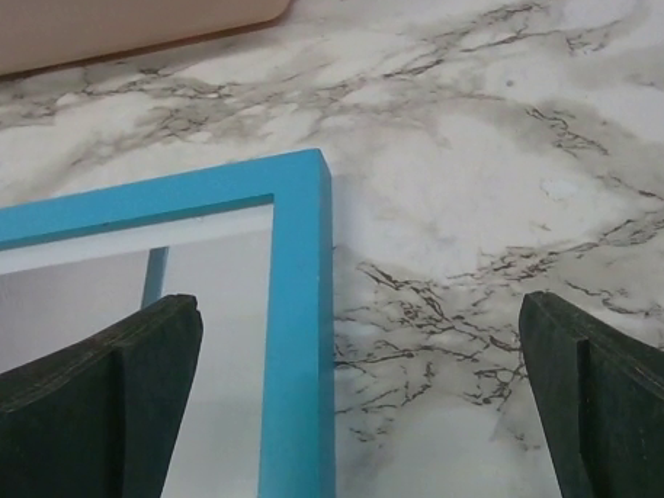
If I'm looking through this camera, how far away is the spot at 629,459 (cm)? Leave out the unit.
8.5
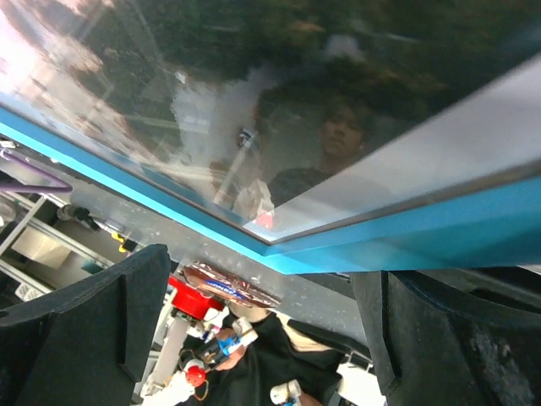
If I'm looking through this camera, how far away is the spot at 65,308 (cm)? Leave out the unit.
7.6
